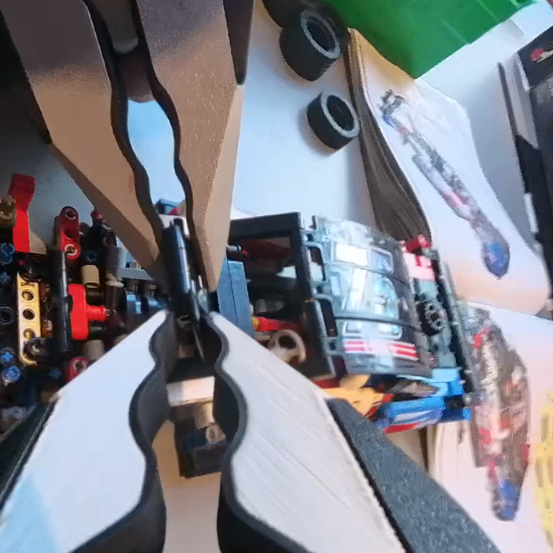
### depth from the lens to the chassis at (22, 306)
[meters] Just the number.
0.152

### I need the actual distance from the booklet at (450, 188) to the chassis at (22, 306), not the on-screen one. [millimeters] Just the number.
378

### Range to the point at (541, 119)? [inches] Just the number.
29.4

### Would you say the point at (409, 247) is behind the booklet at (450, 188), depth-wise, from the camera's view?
no

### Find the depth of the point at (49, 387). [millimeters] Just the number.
149

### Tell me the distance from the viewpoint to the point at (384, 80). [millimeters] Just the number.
463

